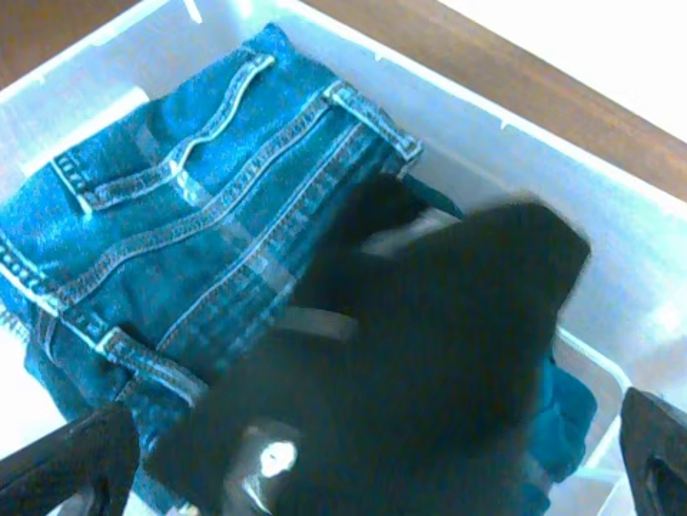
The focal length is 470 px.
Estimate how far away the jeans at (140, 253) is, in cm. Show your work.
Real size ≈ 22.5 cm
Endpoints: (29, 370), (321, 66)
Apparent size = √((321 - 29)² + (370 - 66)²) = 422 px
Depth = focal length · real size / apparent size = 470 · 22.5 / 422 = 25.1 cm
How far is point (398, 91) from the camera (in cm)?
25.5
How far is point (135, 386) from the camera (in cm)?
21.9
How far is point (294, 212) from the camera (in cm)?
25.3
